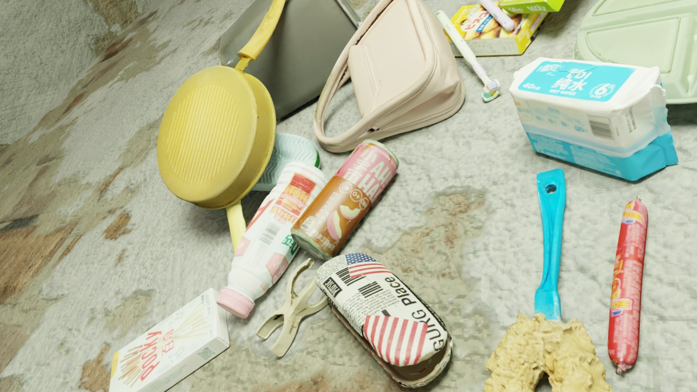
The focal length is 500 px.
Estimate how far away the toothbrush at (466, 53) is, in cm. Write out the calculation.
Edge pixels: (440, 10), (491, 100)
Physical span across the view ≈ 13.8 cm
Span in the image = √((491 − 440)² + (100 − 10)²) = 103 px
Depth = focal length × physical span ÷ span in the image = 500 × 13.8 ÷ 103 = 67.0 cm
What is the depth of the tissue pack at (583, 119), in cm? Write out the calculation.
Edge pixels: (517, 113), (669, 125)
Physical span across the view ≈ 13.8 cm
Span in the image = √((669 − 517)² + (125 − 113)²) = 152 px
Depth = focal length × physical span ÷ span in the image = 500 × 13.8 ÷ 152 = 45.4 cm
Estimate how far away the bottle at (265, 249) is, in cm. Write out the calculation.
Edge pixels: (308, 165), (234, 315)
Physical span across the view ≈ 20.3 cm
Span in the image = √((308 − 234)² + (315 − 165)²) = 167 px
Depth = focal length × physical span ÷ span in the image = 500 × 20.3 ÷ 167 = 60.8 cm
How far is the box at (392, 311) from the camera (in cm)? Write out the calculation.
Edge pixels: (332, 258), (438, 375)
Physical span across the view ≈ 14.2 cm
Span in the image = √((438 − 332)² + (375 − 258)²) = 158 px
Depth = focal length × physical span ÷ span in the image = 500 × 14.2 ÷ 158 = 44.9 cm
